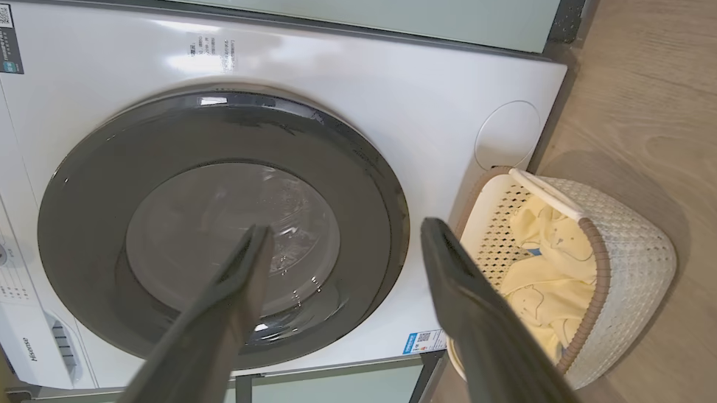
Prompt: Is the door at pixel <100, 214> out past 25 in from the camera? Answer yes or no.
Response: No.

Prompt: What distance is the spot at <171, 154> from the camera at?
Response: 39.7 cm.

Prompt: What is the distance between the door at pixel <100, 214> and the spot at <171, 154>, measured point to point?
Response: 11.6 cm.

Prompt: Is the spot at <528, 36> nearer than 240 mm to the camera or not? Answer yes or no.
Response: No.

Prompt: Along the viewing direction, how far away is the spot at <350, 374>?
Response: 74.2 cm.

